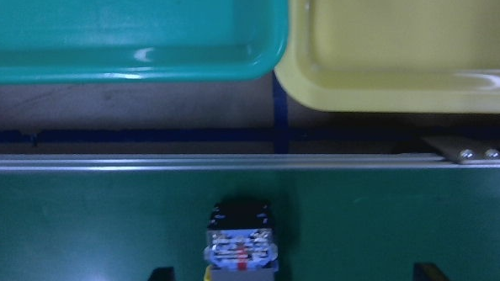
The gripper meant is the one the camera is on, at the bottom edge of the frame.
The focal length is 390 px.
Q: The yellow tray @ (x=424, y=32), left or right of the fingertips, and how much? (Unit: inches) Tell me briefly.
A: Roughly 3.8 in right for the yellow tray.
Q: How much reach is still needed along the approach axis to get level with the yellow tray? (Unit: inches) Tell me briefly.
A: 4.5 in along the approach axis.
Q: For alignment with the yellow tray, how much vertical motion in the tool frame does the gripper need? (Unit: inches) Tell me briefly.
A: Estimate: 4.5 in up.
